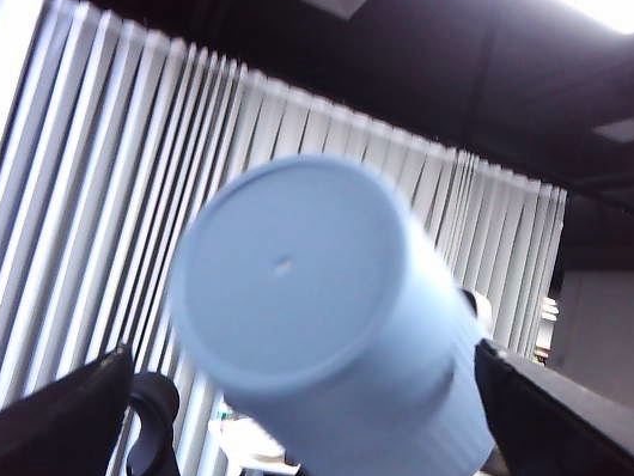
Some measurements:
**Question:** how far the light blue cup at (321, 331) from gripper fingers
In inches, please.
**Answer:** 0.9

